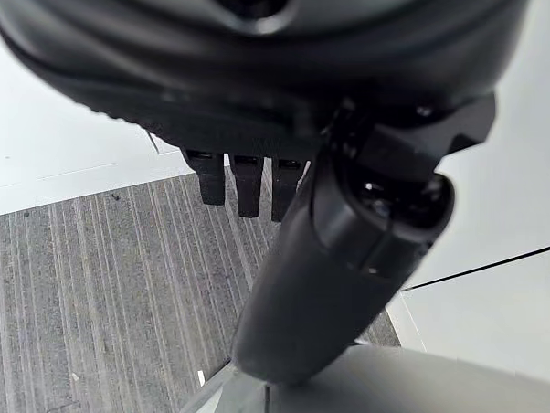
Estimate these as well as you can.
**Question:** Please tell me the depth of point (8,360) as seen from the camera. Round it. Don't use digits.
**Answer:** fifty-five centimetres

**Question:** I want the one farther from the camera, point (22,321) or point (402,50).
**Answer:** point (22,321)

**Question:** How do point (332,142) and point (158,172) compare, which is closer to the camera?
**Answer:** point (332,142)

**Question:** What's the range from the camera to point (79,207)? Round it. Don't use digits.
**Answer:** sixty-nine centimetres

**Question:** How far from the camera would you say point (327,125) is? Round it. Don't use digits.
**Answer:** six centimetres

